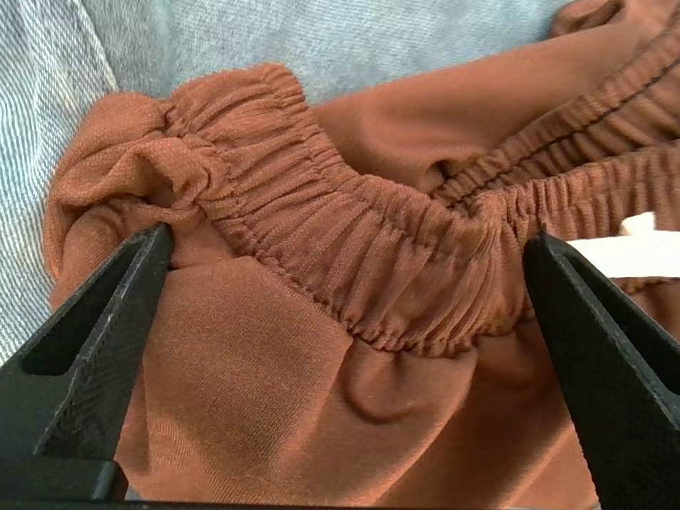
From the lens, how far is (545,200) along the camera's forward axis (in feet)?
0.49

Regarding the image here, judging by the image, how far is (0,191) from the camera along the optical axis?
120mm

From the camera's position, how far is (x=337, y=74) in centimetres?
18.6

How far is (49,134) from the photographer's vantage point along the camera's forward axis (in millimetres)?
127

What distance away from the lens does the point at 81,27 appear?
0.13m

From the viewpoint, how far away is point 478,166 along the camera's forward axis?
16.0 cm

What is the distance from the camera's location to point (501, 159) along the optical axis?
0.525 feet

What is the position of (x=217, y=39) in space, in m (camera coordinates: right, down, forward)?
(-0.045, -0.079, 0.166)

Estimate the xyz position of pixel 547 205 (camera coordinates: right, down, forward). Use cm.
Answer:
(6.5, -1.5, 14.8)

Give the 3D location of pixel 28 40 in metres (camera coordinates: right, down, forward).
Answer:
(-0.090, -0.062, 0.126)

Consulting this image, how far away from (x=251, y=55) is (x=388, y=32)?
0.200ft

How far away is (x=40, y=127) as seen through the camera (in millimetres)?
127

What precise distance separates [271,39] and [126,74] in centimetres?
5.8

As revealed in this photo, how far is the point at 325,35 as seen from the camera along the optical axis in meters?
0.18
